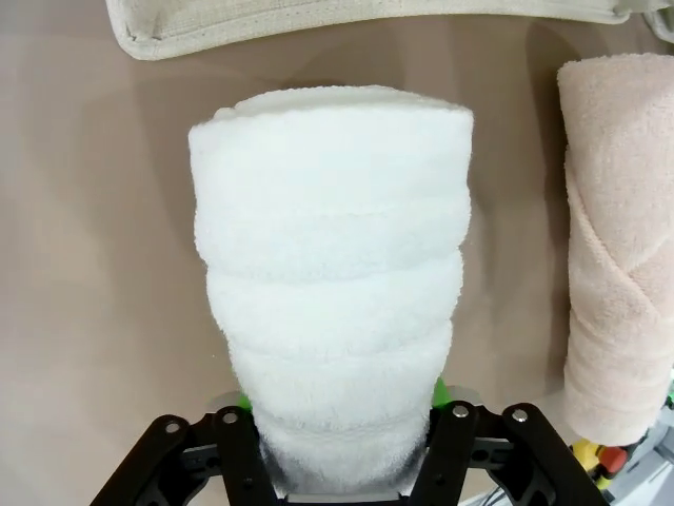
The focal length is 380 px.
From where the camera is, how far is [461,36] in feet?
0.487

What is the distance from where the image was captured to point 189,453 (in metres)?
0.091

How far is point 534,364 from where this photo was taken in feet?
0.692

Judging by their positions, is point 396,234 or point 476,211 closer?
point 396,234

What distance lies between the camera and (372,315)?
0.259ft

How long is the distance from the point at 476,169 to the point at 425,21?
7.3 centimetres

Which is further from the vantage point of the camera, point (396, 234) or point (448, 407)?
point (448, 407)

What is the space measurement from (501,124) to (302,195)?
13.8cm

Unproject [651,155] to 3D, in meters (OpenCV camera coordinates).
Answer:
(0.132, -0.043, 0.115)

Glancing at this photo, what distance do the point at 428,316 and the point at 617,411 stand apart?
0.574 ft

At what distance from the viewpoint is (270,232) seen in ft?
0.242

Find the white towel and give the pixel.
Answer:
(332, 275)

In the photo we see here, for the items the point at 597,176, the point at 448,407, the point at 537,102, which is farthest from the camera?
the point at 537,102

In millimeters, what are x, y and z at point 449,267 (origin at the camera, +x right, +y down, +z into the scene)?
(26, 2, 85)

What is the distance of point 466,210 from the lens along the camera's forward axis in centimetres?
8.4

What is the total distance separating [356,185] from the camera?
70 mm

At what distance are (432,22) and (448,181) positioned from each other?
11.5cm

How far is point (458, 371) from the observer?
0.197 metres
